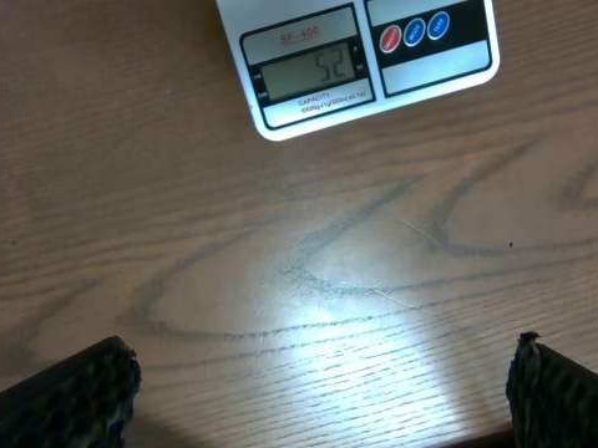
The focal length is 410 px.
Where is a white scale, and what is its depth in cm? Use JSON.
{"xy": [341, 61], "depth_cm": 23.4}
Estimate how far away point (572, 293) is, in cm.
28.2
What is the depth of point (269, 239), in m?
0.27
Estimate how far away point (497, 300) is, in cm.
28.1
